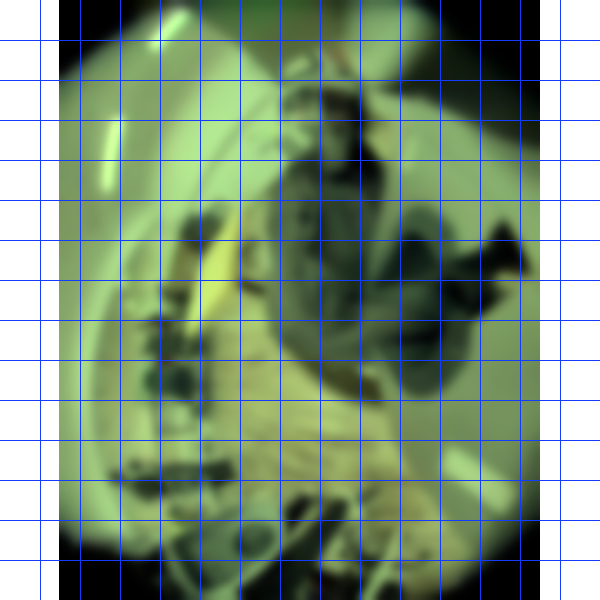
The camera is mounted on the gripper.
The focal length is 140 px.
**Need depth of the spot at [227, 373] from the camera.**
173.5 centimeters

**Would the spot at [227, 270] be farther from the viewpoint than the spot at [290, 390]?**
no

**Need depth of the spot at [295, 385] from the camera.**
100.8 centimeters

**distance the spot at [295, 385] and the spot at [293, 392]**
7.3 centimeters

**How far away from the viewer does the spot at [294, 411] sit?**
92.9 centimeters

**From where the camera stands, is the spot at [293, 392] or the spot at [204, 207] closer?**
the spot at [293, 392]

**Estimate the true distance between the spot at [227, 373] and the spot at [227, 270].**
185.0 centimeters

